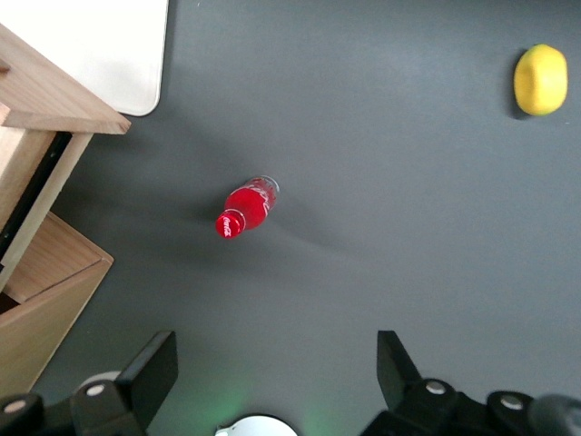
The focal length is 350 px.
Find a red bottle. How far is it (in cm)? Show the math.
Position in the image: (249, 204)
Endpoints: (232, 192), (261, 222)
Size in pixels = sqrt((261 - 232)^2 + (222 - 192)^2) = 42 px
Real size ≈ 5.0 cm
Depth = focal length * real size / size in pixels = 350 * 5.0 / 42 = 41.7 cm
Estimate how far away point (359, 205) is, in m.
0.533
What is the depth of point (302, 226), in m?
0.550
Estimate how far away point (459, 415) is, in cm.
9.0
